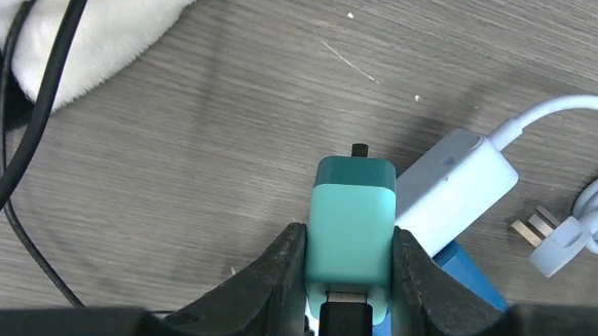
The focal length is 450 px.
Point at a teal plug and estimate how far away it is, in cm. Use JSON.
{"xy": [350, 227], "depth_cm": 13.3}
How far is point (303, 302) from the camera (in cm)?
13.1
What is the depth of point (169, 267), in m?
0.233
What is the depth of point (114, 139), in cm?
21.3
